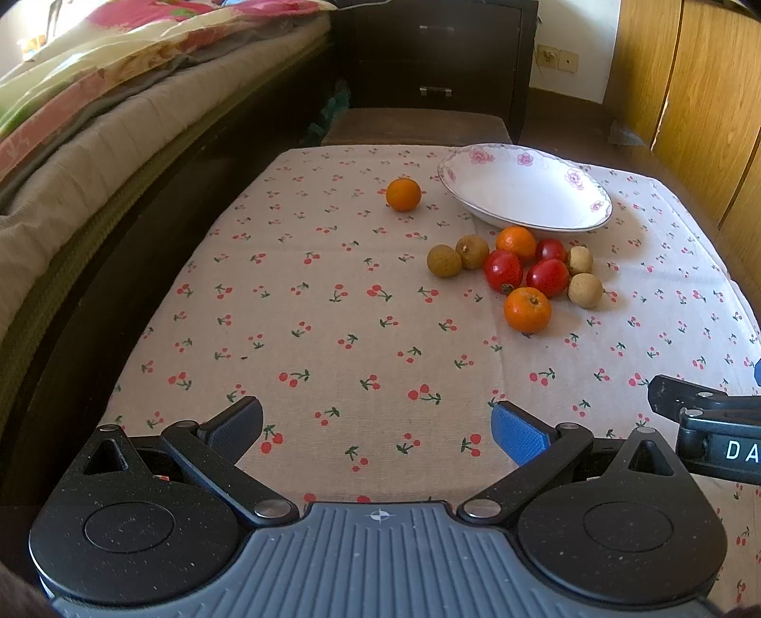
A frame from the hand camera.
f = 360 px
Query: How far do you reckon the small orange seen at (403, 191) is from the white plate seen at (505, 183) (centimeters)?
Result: 13.3
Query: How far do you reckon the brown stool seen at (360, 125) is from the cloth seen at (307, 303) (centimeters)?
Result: 37.2
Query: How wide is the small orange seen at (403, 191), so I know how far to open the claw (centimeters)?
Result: 3.3
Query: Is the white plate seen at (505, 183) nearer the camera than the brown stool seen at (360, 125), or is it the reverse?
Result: white plate
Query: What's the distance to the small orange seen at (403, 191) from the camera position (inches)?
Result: 12.5
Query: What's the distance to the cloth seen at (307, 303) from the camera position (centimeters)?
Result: 25.6
